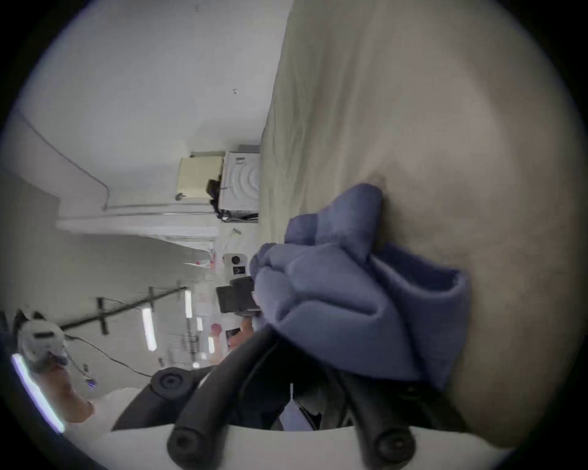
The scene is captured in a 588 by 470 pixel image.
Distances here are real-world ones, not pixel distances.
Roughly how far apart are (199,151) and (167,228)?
1260 mm

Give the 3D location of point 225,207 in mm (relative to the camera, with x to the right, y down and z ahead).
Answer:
(-537, -220, 1281)

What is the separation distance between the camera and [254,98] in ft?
3.093

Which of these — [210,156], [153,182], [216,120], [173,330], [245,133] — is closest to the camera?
[216,120]

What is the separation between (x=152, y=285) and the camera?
4041 millimetres

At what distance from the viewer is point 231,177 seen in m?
1.339

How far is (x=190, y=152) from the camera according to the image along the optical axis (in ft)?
4.738

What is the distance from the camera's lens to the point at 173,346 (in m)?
3.782

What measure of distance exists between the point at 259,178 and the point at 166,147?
3.466 feet

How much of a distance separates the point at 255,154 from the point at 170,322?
17.678 feet

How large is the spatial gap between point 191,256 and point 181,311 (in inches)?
67.38

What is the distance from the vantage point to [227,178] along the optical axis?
4.365 ft

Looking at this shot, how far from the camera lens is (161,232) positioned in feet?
7.179

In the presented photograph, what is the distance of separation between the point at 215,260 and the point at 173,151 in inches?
48.22

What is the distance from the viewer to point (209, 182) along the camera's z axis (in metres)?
1.352

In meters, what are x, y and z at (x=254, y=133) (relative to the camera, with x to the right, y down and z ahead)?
(-0.341, -0.880, 1.317)

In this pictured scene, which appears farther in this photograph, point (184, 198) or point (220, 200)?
point (184, 198)

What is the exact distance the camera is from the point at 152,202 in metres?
1.886

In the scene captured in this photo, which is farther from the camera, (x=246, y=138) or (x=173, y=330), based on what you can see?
(x=173, y=330)

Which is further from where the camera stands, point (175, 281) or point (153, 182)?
point (175, 281)

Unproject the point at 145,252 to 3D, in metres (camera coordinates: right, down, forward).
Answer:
(-4.657, 0.528, 4.123)

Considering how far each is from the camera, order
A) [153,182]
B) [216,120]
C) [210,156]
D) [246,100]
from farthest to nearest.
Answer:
[153,182] > [210,156] > [216,120] > [246,100]

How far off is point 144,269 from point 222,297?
19.753ft
